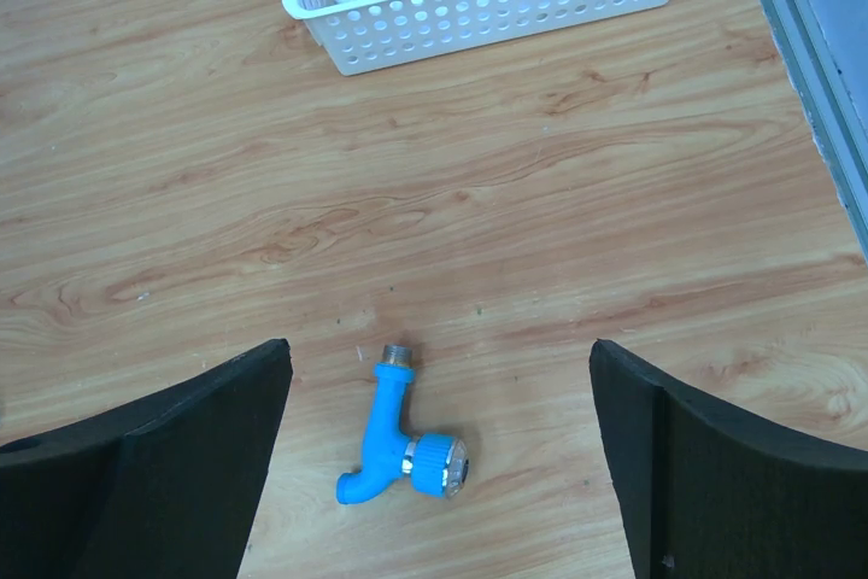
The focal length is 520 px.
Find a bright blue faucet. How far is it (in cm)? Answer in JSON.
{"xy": [430, 457], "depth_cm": 32.1}
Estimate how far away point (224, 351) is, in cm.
38.4
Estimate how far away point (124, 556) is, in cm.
7.7
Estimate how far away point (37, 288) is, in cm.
40.9
